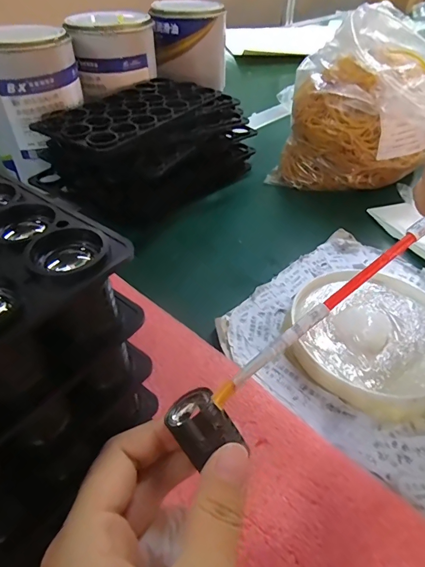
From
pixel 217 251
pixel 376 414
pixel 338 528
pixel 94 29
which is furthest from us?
pixel 94 29

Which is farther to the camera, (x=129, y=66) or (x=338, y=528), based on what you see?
(x=129, y=66)

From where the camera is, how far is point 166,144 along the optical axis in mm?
376

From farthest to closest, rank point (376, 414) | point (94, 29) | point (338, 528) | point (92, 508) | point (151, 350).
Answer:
point (94, 29) > point (151, 350) > point (376, 414) > point (338, 528) > point (92, 508)

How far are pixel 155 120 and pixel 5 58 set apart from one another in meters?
0.154

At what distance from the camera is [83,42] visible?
42.9cm

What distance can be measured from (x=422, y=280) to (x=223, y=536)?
0.950ft

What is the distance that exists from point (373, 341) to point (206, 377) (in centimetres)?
12.1

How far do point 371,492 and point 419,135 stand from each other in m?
0.360

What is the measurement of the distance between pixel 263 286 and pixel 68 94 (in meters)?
0.293

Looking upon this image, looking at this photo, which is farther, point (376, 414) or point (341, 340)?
point (341, 340)

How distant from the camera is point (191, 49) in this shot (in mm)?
519

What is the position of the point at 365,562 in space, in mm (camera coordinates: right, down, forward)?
(72, 132, 182)

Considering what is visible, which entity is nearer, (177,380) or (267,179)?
(177,380)

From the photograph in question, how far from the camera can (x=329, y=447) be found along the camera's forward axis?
21.9 centimetres

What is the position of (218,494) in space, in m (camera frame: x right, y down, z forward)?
(0.002, 0.076, 0.139)

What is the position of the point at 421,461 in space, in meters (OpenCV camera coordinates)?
(0.121, 0.103, 0.223)

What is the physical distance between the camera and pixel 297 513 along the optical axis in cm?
19.6

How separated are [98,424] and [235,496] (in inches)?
2.71

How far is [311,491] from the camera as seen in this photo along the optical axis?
0.669 ft

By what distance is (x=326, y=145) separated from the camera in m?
0.420

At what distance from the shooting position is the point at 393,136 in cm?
39.8

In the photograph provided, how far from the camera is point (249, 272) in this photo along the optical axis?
35.3 cm
